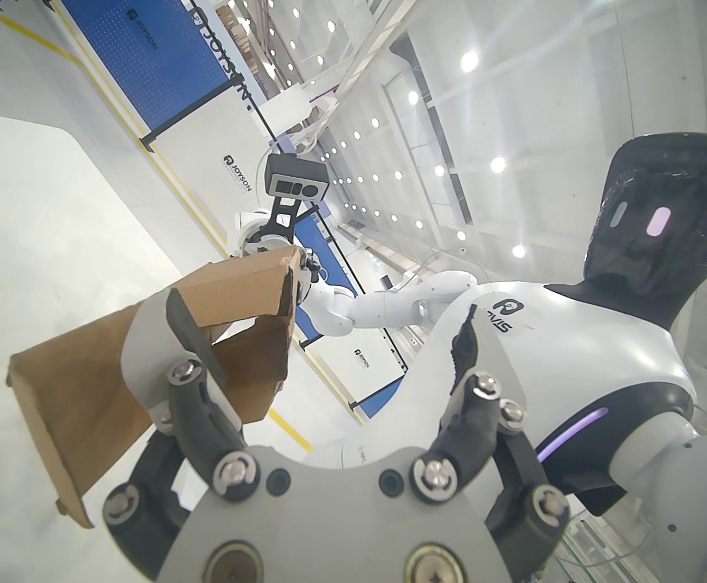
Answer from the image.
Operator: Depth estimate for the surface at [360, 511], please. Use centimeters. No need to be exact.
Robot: about 5 cm
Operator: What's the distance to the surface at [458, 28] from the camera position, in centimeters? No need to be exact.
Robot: about 342 cm
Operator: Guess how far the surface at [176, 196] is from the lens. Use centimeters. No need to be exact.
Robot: about 261 cm
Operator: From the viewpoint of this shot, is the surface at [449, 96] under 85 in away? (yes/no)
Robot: no
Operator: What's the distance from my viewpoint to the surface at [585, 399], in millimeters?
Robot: about 245 mm
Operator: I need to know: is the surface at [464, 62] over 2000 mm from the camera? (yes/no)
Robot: yes
